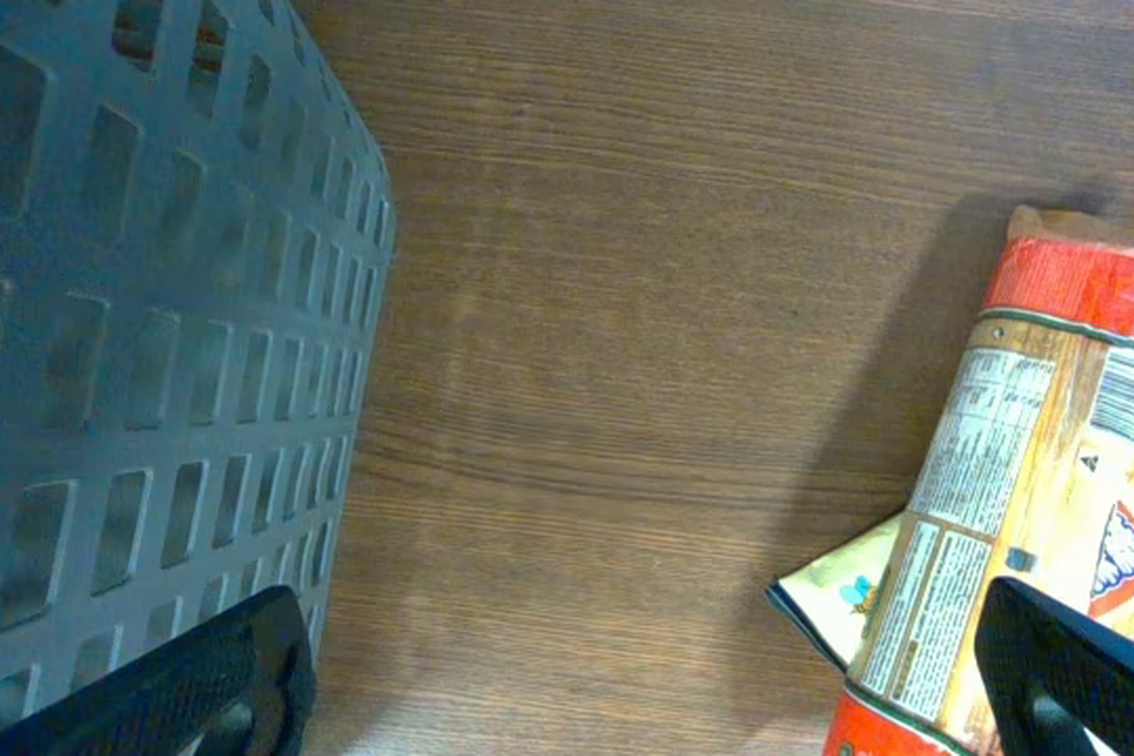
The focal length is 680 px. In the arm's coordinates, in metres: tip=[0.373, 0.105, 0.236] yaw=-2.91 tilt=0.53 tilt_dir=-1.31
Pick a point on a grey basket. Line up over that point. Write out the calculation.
Grey basket: pixel (185, 213)
Where the gripper would land: (651, 483)
Error right in the image ≈ -0.113 m
Error up in the image ≈ 0.078 m
Image right, in the arm's axes = (cos(yaw), sin(yaw)) = (cos(-2.91), sin(-2.91)) = (-0.973, -0.230)
Image up, in the arm's axes = (-sin(yaw), cos(yaw)) = (0.230, -0.973)
Move = error right * image right + error up * image up = -0.113 * (-0.973, -0.230) + 0.078 * (0.230, -0.973) = (0.128, -0.050) m
New position = tip + move = (0.373, 0.105) + (0.128, -0.050) = (0.501, 0.055) m
Distance to move = sqrt(0.128^2 + (-0.050)^2) = 0.137 m
Already lined up (within 0.02 m)? 0.137 >= 0.02, so no
